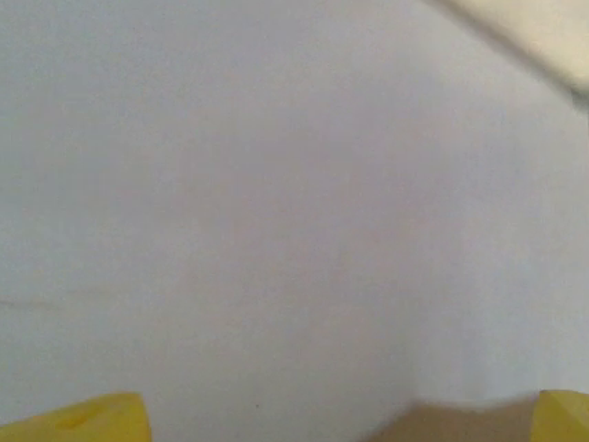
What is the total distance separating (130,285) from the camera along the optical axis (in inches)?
10.88

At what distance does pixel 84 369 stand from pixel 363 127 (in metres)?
0.25

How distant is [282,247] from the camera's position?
0.34 m

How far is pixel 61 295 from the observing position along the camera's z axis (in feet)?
0.84

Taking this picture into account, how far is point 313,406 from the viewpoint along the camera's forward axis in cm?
34.1

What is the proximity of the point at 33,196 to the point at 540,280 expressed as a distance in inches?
19.55

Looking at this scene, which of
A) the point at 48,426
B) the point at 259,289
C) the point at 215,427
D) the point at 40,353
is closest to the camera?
the point at 48,426

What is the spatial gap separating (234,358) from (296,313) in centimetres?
5.2

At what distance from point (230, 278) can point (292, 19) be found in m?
0.18

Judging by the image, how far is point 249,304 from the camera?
320 millimetres

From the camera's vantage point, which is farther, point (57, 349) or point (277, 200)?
point (277, 200)

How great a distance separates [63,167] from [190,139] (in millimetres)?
71

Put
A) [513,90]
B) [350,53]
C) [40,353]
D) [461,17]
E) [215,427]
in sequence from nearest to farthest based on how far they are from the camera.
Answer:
[40,353]
[215,427]
[350,53]
[461,17]
[513,90]

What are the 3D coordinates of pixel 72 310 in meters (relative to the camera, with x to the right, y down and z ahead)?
(-0.103, 0.041, 0.257)

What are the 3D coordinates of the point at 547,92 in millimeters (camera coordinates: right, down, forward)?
(307, -156, 637)

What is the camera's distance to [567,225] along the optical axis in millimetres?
627

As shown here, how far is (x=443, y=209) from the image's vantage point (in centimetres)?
46.1

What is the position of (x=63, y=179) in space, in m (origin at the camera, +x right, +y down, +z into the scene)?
(-0.109, -0.020, 0.262)

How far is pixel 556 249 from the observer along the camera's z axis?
0.60 meters

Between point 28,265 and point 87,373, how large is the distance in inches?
2.24

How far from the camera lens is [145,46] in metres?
0.30

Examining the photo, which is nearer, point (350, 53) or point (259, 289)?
point (259, 289)

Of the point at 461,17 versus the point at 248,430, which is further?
the point at 461,17
